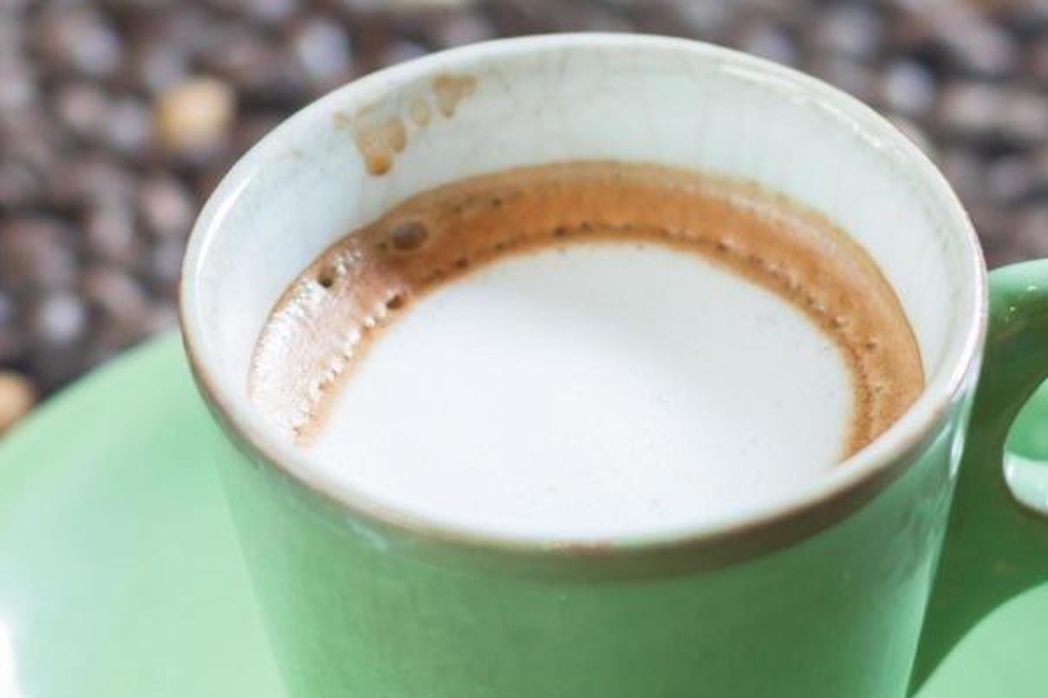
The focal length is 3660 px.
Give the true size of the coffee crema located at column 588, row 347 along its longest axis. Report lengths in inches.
2.2 in
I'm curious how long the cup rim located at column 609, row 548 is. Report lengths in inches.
2.4 in
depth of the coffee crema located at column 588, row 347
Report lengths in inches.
12.4 in
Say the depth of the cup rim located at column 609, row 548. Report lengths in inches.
10.9 in
